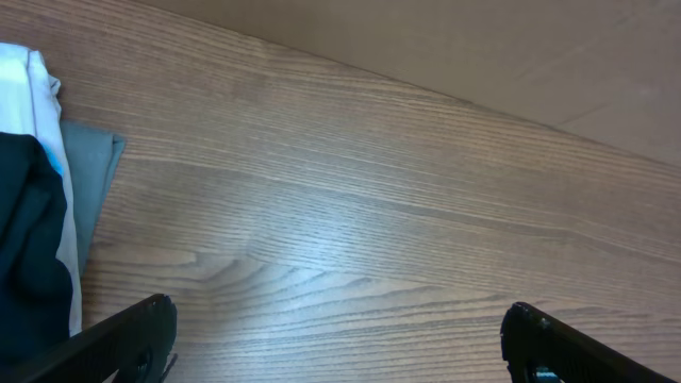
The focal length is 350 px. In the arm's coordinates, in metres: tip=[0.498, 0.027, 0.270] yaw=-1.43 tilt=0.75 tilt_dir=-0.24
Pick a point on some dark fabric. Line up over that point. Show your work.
Dark fabric: at (36, 290)
Going straight down, the gripper lands at: (253, 283)
Gap right in the picture: about -0.146 m
Gap up in the picture: about -0.002 m
Picture right, in the arm's axes = (cos(yaw), sin(yaw)) = (cos(-1.43), sin(-1.43)) = (0.140, -0.990)
Picture up, in the arm's axes = (-sin(yaw), cos(yaw)) = (0.990, 0.140)
Move = gap right * picture right + gap up * picture up = -0.146 * (0.140, -0.990) + (-0.002) * (0.990, 0.140) = (-0.022, 0.144) m
New position = tip + move = (0.498, 0.027) + (-0.022, 0.144) = (0.476, 0.171) m
Length of the move = sqrt((-0.022)^2 + 0.144^2) = 0.146 m
Lined up to begin with (within 0.02 m)? 0.146 >= 0.02, so no
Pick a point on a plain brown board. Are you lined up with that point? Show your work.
Plain brown board: at (568, 64)
Going straight down, the gripper lands at: (253, 283)
Gap right in the picture: about 0.309 m
Gap up in the picture: about 0.234 m
Picture right, in the arm's axes = (cos(yaw), sin(yaw)) = (cos(-1.43), sin(-1.43)) = (0.140, -0.990)
Picture up, in the arm's axes = (-sin(yaw), cos(yaw)) = (0.990, 0.140)
Move = gap right * picture right + gap up * picture up = 0.309 * (0.140, -0.990) + 0.234 * (0.990, 0.140) = (0.275, -0.273) m
New position = tip + move = (0.498, 0.027) + (0.275, -0.273) = (0.773, -0.246) m
Length of the move = sqrt(0.275^2 + (-0.273)^2) = 0.387 m
Lined up (within 0.02 m)? 0.387 >= 0.02, so no
